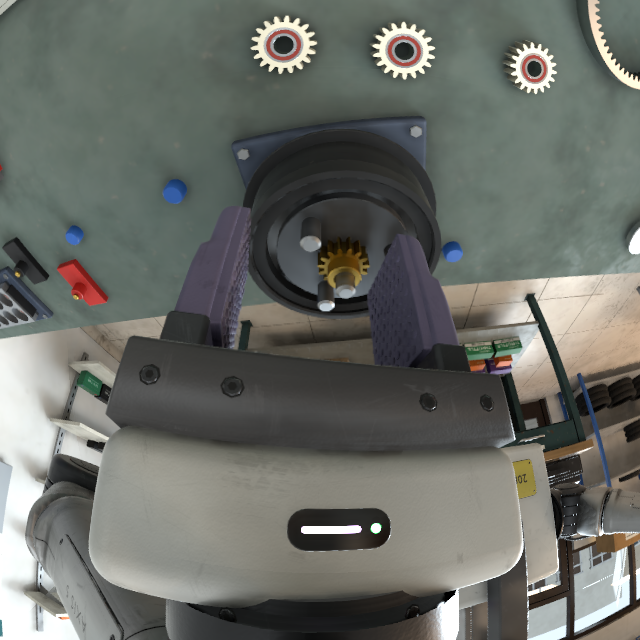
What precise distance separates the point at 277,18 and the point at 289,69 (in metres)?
0.036

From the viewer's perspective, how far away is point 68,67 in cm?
13.2

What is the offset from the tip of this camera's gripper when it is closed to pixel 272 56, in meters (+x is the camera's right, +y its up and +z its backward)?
(-0.027, 0.133, -0.019)

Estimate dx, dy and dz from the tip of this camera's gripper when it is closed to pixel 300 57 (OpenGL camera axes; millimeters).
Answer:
(-10, 132, -21)

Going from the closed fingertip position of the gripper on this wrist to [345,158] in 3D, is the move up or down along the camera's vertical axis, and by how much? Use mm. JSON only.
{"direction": "up", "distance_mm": 65}

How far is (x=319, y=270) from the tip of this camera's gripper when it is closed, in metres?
0.081

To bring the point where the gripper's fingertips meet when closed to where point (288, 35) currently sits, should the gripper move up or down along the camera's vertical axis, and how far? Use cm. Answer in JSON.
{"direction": "up", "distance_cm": 14.1}

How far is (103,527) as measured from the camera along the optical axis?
0.039 m

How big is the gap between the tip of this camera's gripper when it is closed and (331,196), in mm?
68

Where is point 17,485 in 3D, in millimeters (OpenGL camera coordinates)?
(-1558, -852, -972)

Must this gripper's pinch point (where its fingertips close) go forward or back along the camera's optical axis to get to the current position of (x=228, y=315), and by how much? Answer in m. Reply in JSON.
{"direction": "back", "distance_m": 0.042}

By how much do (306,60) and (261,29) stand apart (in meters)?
0.035

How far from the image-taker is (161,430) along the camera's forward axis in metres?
0.056

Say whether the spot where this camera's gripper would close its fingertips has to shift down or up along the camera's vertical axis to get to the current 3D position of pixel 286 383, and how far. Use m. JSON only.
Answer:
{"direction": "down", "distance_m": 0.039}

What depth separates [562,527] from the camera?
1.245ft

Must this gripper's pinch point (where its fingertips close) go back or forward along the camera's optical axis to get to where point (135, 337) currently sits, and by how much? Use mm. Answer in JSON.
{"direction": "back", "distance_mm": 65}

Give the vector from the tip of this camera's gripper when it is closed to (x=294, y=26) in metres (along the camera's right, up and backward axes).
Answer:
(-0.013, 0.145, -0.004)

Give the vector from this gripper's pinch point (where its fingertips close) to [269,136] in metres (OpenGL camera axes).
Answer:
(-0.034, 0.101, -0.069)

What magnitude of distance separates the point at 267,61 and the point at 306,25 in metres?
0.033

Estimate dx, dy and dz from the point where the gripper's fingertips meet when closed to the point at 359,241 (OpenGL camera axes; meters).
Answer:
(0.027, 0.024, -0.072)
